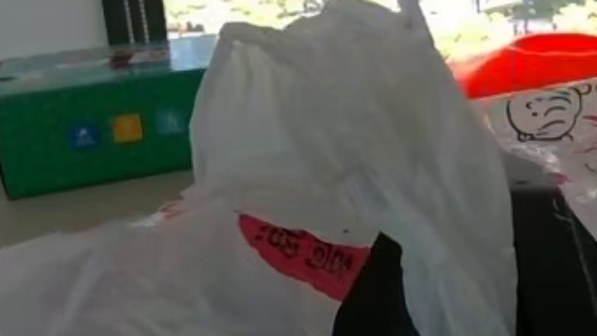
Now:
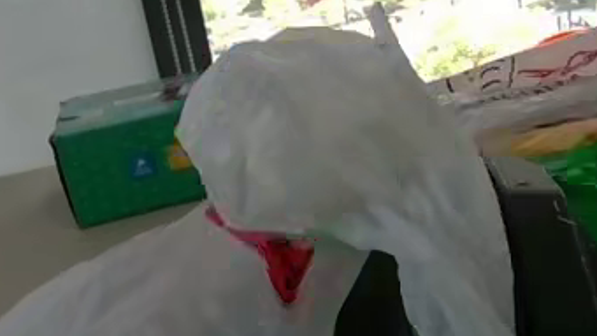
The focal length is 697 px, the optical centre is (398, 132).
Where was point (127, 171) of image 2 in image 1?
[66, 140]
